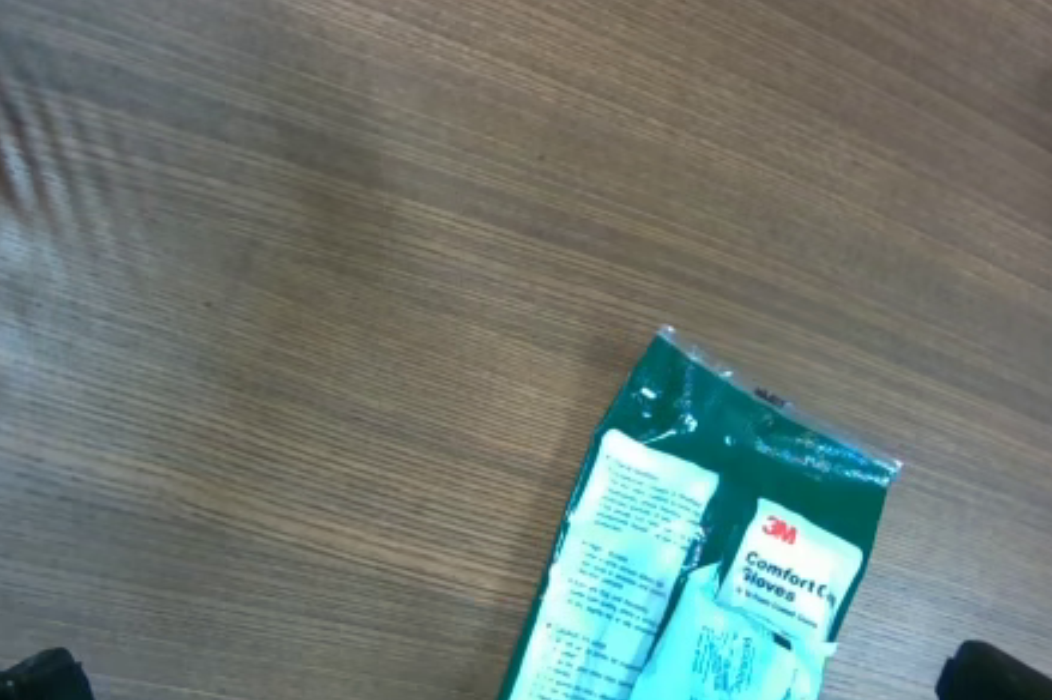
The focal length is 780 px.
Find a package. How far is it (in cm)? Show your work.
Position in the image: (727, 499)
Endpoints: (545, 581), (817, 682)
Size in the image = sqrt((817 - 545)^2 + (682 - 581)^2) = 290 px
Real size ≈ 11.8 cm
Distance = focal length * real size / size in the image = 780 * 11.8 / 290 = 31.7 cm
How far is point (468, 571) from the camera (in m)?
0.297
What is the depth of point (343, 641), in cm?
28.3
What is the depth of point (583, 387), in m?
0.314
